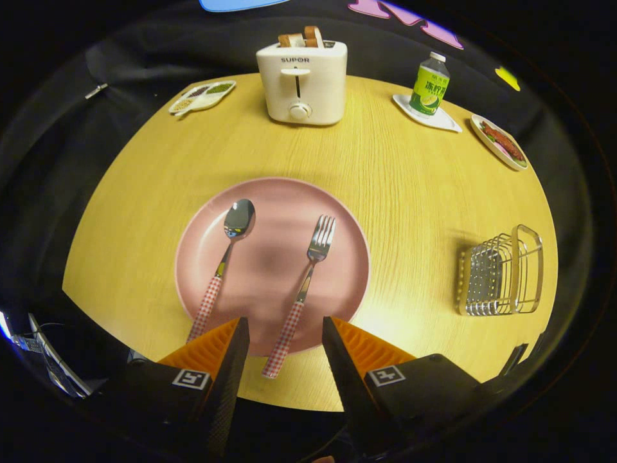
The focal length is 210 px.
**In this photo, does the round wooden table at pixel column 416, row 193 lie less than 15 centimetres from the point the shot was taken from? Reply YES or NO.**
NO

**Is the matching steel spoon at pixel column 225, row 260 less than 10 centimetres out from the lens? Reply YES or NO.**
NO

**In terms of depth, which comes first from the camera: the round pink plate at pixel column 348, row 257 or the spot at pixel column 226, row 161?**
round pink plate at pixel column 348, row 257

**ok so the steel fork at pixel column 301, row 296 and the spot at pixel column 318, row 101, which one is further away from the camera in this shot**
spot at pixel column 318, row 101

**Which is farther out, the spot at pixel column 147, row 368 or the spot at pixel column 231, row 213?**
spot at pixel column 231, row 213

**Range to the spot at pixel column 170, row 379? (Unit: centimeters) Leave out the unit.**
5.0

